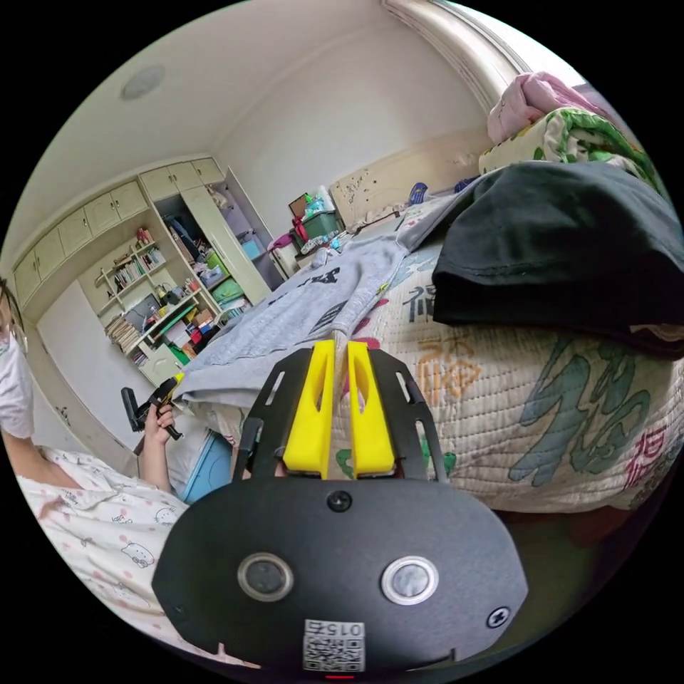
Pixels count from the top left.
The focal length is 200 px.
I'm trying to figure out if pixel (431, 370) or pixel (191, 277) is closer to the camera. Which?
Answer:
Pixel (431, 370).
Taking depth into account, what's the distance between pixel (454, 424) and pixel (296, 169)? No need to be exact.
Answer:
About 3.9 m.
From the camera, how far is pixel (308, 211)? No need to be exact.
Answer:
About 2.7 m.
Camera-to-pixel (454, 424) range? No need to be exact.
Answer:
About 0.2 m.
